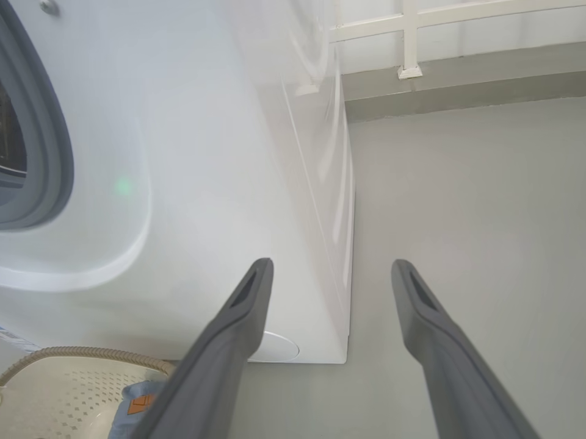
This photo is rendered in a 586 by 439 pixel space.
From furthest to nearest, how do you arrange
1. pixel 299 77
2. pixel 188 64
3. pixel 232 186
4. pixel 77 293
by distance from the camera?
pixel 77 293 > pixel 299 77 > pixel 232 186 > pixel 188 64

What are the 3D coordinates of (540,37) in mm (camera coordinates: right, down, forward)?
(681, -506, 730)

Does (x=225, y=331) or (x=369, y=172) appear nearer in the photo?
(x=225, y=331)

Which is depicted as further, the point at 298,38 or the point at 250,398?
the point at 250,398

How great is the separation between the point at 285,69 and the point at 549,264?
464mm

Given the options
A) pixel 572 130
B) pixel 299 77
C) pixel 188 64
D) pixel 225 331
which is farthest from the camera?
pixel 572 130

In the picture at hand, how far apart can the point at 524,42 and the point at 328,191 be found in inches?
35.11

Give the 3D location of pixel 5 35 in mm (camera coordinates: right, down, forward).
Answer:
(-150, -96, 158)

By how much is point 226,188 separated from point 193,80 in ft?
0.209

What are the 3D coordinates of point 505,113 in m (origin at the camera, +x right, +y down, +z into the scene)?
(0.530, -0.266, 0.685)

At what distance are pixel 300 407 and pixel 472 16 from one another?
0.890m

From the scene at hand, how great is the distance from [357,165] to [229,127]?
56.8cm

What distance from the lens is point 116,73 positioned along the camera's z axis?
6.36 inches

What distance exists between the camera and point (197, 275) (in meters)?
0.260

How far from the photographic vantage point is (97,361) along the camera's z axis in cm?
34.8

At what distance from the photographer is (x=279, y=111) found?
0.172 meters

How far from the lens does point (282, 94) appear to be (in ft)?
0.584

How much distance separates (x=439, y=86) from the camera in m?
0.723

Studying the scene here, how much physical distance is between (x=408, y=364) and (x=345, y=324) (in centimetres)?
9.5

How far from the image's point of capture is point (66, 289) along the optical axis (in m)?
0.321

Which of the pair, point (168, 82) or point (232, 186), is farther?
point (232, 186)

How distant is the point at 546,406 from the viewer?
28.2 centimetres

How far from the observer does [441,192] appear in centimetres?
56.3
